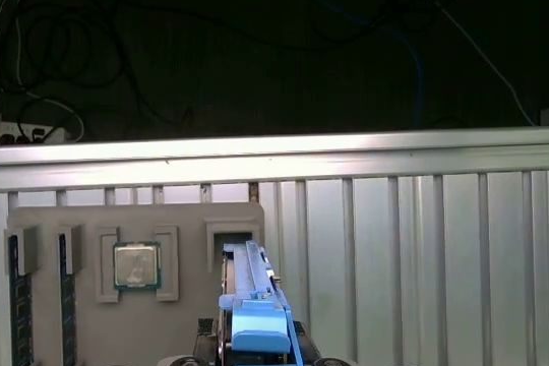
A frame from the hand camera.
Is the width of the processor chip greater than 60mm? Return a boolean.
Answer: False
Reply with right or left: which side of the disk is the grey holder tray at [88, 339] on in the image?
Answer: left
Is the processor chip a place that the disk reaches by moving closer to the camera or farther from the camera?
Answer: farther
To end up at the disk, should the processor chip be nudged left or right?
Answer: right
If the grey holder tray at [88, 339] is the reference, is the disk closer to the camera or farther away?
Answer: closer
In image coordinates, must the grey holder tray at [88, 339] move up or down to reach the processor chip?
Answer: up
